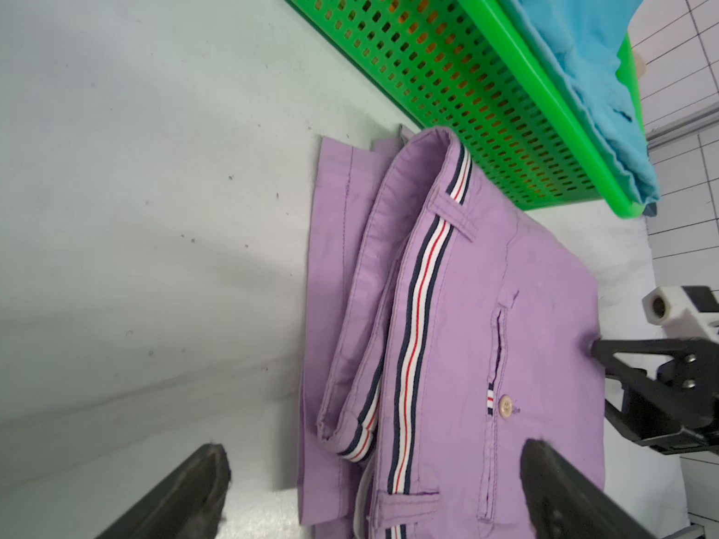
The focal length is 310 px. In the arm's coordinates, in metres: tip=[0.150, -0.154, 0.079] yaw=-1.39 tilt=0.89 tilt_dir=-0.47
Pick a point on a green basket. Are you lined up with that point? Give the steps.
Green basket: at (446, 54)
Where the gripper would land if it went straight down: (268, 411)
Offset right in the image ≈ 0.080 m
Offset up in the image ≈ 0.194 m
Image right, in the arm's axes = (cos(yaw), sin(yaw)) = (cos(-1.39), sin(-1.39)) = (0.180, -0.984)
Image up, in the arm's axes = (-sin(yaw), cos(yaw)) = (0.984, 0.180)
Move = offset right × image right + offset up × image up = 0.080 × (0.180, -0.984) + 0.194 × (0.984, 0.180) = (0.205, -0.044) m
New position = tip + move = (0.150, -0.154) + (0.205, -0.044) = (0.355, -0.198) m
Length of the move = √(0.205² + (-0.044)²) = 0.210 m
Lined up (within 0.02 m)? 0.210 ≥ 0.02, so no
